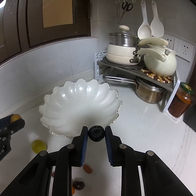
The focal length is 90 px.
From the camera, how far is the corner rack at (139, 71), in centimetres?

35.3 cm

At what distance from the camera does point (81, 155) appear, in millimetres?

62 mm

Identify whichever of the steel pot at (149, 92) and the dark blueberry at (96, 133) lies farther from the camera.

The steel pot

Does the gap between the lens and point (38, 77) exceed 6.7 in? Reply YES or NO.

YES

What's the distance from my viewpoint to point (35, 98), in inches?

14.3 in

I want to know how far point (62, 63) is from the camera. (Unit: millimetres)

395 mm

